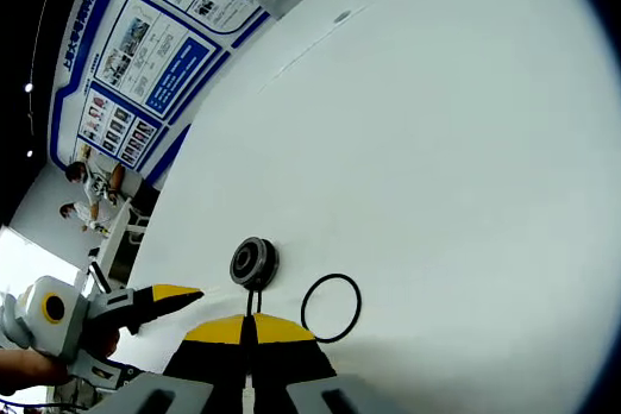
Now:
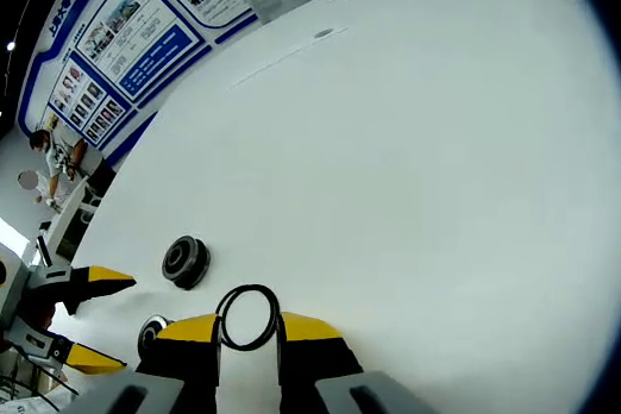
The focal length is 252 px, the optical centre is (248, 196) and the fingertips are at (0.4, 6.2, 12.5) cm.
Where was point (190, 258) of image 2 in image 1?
[259, 259]
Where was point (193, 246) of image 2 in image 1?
[260, 247]
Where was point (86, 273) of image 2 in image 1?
[149, 293]
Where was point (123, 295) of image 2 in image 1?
[191, 309]
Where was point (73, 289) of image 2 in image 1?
[137, 312]
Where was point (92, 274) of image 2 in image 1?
[156, 293]
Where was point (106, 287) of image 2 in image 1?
[173, 304]
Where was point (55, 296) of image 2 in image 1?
[118, 322]
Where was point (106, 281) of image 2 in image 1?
[172, 298]
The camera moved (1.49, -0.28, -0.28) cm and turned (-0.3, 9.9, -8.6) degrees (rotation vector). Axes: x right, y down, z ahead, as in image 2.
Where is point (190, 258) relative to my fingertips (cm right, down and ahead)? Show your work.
Same point in image 1: (259, 259)
Lens distortion: too large to triangulate
Depth by eye ≈ 19.0 cm
Right of the camera ≈ -4.6 cm
Down from the camera ≈ 4.9 cm
From the fingertips = (right, down, depth) - fingertips = (-4.6, 4.9, 19.0) - (0.4, 6.2, 12.5) = (-5.0, -1.3, 6.5) cm
Between the fingers? no
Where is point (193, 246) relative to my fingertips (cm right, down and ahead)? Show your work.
Same point in image 1: (260, 247)
Lens distortion: too large to triangulate
Depth by eye ≈ 19.8 cm
Right of the camera ≈ -4.5 cm
Down from the camera ≈ 4.1 cm
From the fingertips = (right, down, depth) - fingertips = (-4.5, 4.1, 19.8) - (0.4, 6.2, 12.5) = (-4.9, -2.1, 7.3) cm
Between the fingers? no
